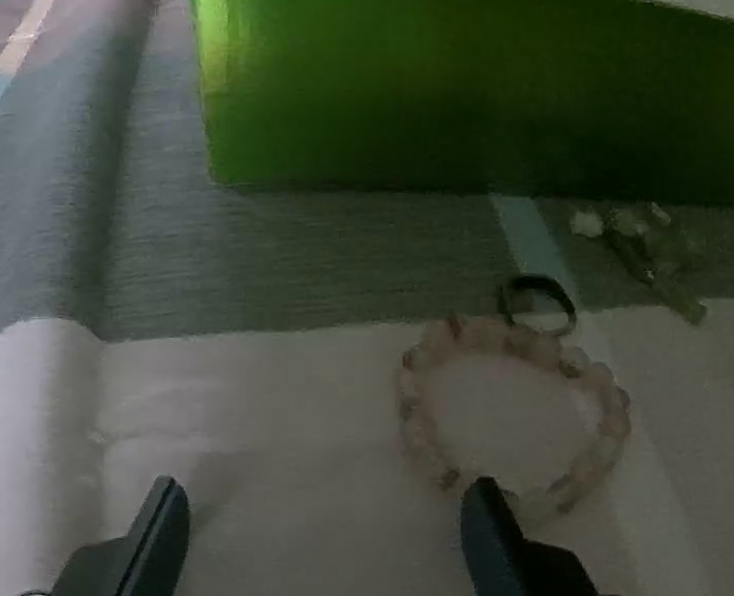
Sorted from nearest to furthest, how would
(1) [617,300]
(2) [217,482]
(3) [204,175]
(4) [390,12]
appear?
(2) [217,482] → (4) [390,12] → (1) [617,300] → (3) [204,175]

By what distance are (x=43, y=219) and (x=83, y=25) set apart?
14.4cm

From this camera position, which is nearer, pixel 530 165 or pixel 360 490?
pixel 360 490

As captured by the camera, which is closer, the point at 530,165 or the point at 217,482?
the point at 217,482

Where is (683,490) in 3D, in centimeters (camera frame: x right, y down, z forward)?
(7.9, 4.6, 13.8)

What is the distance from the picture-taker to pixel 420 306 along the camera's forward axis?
170mm

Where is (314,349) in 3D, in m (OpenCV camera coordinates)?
(-0.013, 0.013, 0.157)

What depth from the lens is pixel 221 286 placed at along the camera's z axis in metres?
0.168

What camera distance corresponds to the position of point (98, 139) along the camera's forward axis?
7.91 inches

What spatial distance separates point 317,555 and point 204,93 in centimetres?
12.3

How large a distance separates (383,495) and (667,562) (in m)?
0.069

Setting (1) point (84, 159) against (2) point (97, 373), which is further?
(1) point (84, 159)

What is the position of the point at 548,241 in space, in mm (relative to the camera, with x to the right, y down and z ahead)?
(56, -18, 191)

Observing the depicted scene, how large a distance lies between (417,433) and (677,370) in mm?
79

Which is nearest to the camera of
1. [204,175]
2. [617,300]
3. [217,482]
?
[217,482]

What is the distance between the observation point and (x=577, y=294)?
17.8 cm

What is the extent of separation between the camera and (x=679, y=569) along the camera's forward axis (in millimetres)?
124

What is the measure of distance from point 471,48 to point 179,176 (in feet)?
0.330

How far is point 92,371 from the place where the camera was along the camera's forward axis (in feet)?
0.476

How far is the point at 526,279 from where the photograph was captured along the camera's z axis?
6.94 inches

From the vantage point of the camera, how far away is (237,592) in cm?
11.5

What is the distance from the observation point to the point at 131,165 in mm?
201

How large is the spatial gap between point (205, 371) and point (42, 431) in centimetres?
4.2
